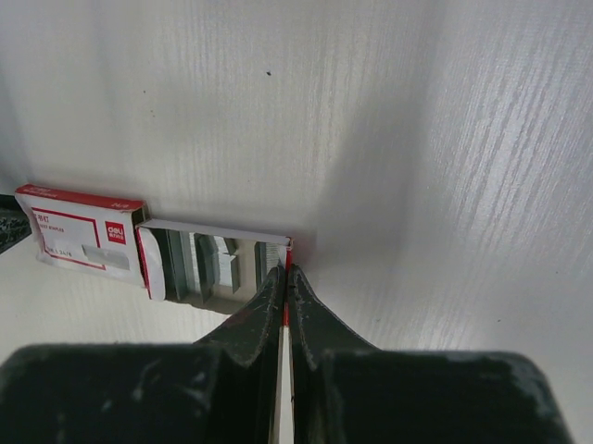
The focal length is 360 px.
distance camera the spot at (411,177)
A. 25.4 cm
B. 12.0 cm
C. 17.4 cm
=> B.
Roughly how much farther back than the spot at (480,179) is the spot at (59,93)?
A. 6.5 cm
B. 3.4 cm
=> B.
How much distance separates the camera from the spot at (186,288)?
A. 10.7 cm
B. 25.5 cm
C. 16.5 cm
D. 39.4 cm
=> C.
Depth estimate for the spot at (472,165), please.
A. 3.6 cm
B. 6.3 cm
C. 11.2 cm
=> C.
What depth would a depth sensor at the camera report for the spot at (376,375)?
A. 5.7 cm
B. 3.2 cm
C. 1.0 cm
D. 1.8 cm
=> B.
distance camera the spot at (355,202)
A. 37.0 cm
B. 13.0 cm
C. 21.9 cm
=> B.
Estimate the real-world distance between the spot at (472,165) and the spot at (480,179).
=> 0.6 cm
